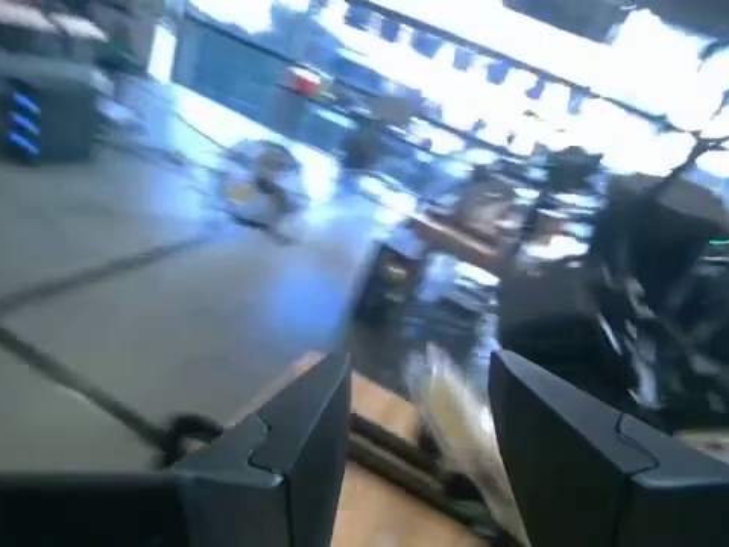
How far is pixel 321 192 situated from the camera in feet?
14.617

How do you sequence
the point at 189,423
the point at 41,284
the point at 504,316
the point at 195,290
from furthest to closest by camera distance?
the point at 195,290, the point at 41,284, the point at 189,423, the point at 504,316

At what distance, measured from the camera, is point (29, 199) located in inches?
106.43

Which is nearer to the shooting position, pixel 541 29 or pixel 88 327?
pixel 88 327

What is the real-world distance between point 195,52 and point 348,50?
1339 millimetres

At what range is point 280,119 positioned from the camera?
441.8 cm

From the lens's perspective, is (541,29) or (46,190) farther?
(541,29)

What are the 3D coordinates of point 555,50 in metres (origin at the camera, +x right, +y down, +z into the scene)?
(1.591, -1.854, 4.027)

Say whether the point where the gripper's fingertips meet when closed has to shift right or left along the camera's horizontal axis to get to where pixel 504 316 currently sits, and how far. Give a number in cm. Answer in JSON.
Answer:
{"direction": "right", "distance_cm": 5.5}

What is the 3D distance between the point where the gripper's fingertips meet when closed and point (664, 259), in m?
0.197

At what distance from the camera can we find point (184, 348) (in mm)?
2088

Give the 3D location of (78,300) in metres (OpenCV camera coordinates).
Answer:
(-1.220, 0.114, 2.135)

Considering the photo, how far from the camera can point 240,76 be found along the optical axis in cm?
434.4

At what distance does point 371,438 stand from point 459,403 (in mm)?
581

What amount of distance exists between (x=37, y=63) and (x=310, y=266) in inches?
77.98

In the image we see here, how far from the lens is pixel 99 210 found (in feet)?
9.419

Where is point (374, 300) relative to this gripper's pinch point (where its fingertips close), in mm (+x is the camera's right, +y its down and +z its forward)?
(41, 122, 2517)

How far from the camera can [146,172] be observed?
11.788ft

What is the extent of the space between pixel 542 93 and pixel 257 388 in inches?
137.16

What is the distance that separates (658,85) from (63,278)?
4423 mm

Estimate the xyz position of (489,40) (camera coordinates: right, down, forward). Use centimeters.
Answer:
(105.7, -196.2, 409.5)

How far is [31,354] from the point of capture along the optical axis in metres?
1.787

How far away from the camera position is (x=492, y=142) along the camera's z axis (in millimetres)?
4198

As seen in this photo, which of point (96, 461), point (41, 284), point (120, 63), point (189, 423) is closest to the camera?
point (189, 423)

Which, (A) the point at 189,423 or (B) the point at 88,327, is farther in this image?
(B) the point at 88,327

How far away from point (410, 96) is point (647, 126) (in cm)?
201.0

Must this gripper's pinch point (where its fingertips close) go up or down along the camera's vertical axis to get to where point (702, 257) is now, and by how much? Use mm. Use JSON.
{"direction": "up", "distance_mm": 28}
